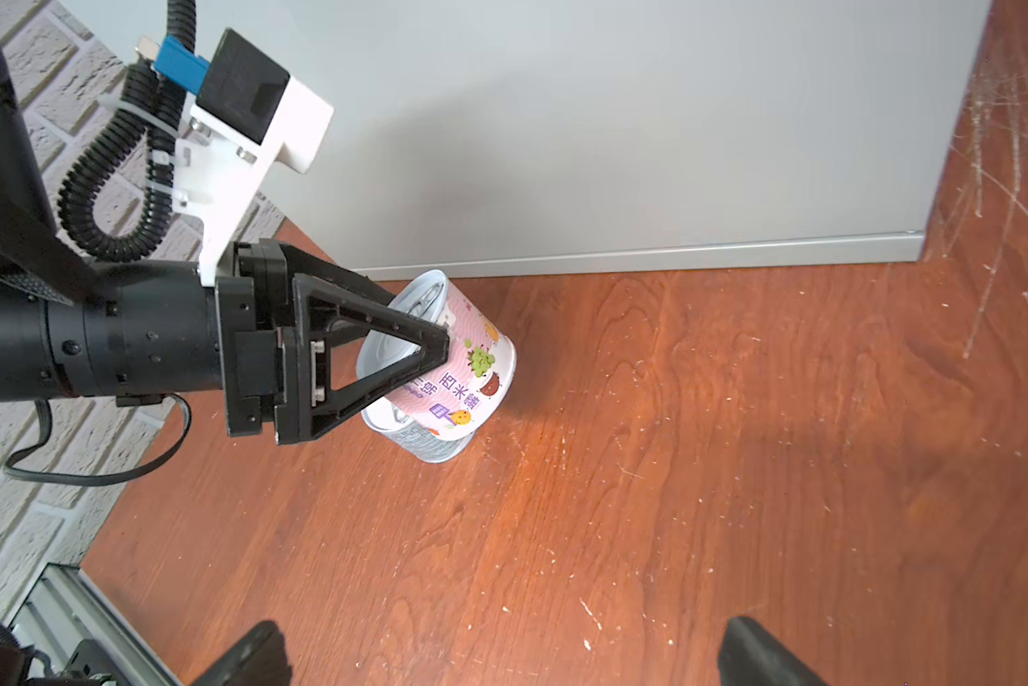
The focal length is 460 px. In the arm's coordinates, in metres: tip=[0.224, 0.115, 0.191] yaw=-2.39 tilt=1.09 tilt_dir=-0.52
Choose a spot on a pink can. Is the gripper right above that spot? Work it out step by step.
Pink can: at (453, 397)
Spot straight below the gripper: (676, 665)
Gap right in the image ≈ -0.076 m
Gap up in the image ≈ 0.121 m
Image right, in the arm's axes = (cos(yaw), sin(yaw)) = (cos(-2.39), sin(-2.39)) = (-0.731, -0.683)
Image up, in the arm's axes = (-sin(yaw), cos(yaw)) = (0.683, -0.731)
Move = gap right × image right + gap up × image up = -0.076 × (-0.731, -0.683) + 0.121 × (0.683, -0.731) = (0.138, -0.037) m
Target = tip + move = (0.224, 0.115) + (0.138, -0.037) = (0.362, 0.078) m
Length of the move = √(0.138² + (-0.037)²) = 0.143 m
Lined up (within 0.02 m)? 0.143 ≥ 0.02, so no
